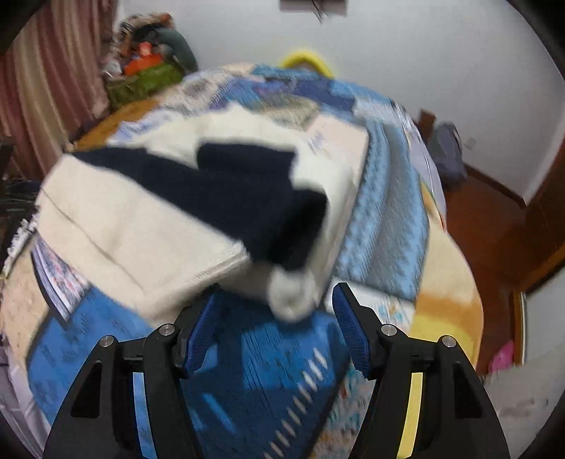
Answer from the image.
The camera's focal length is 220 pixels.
**Can you tell if the point at (267,143) is closer to the camera than the point at (255,153)?**
no

**Can you tell if the point at (414,156) is closer to the camera than the point at (308,136)?**
no

**Can you tell if the point at (423,263) is closer to the camera than the point at (260,69)?**
yes

**Camera-to-point at (376,303) range, in inches? Digits only.**
6.5

